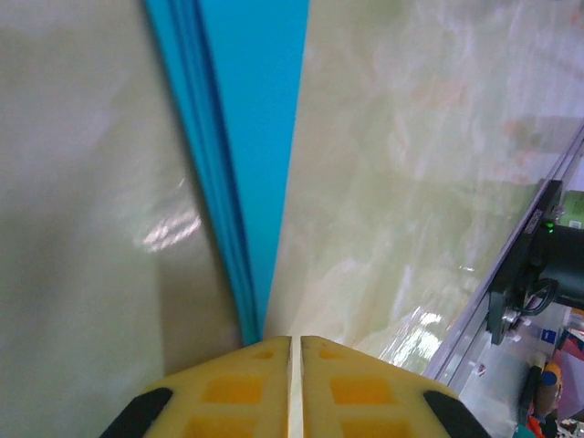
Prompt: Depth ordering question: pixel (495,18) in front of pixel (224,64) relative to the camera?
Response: no

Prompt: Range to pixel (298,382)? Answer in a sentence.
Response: That's 4.2 in.

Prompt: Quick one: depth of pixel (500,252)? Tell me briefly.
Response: Estimated at 10.8 in.

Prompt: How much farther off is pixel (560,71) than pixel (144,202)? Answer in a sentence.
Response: My estimate is 9.3 in.

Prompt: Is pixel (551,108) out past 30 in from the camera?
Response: no

